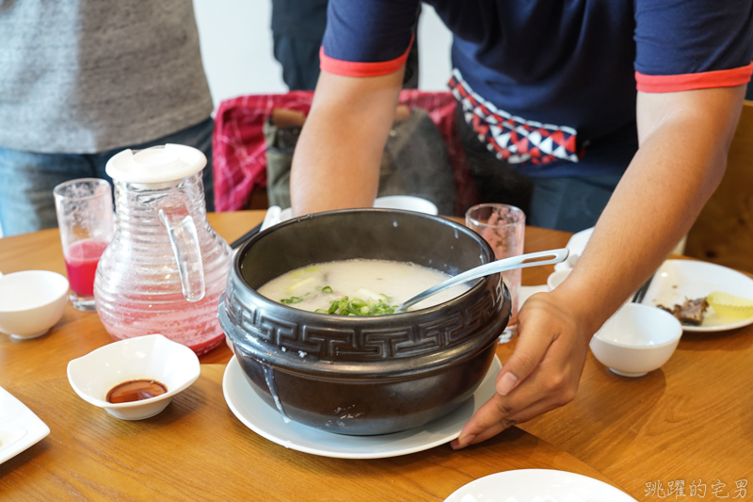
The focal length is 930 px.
1. Would the black stone pot make it through a 40 cm-wide passage?
1. No
2. Yes
2
2. Would the glass pitcher make it through a 23 cm-wide passage?
1. No
2. Yes
2
3. How long is the glass pitcher physically?
1. 12.3 cm
2. 20.8 cm
2
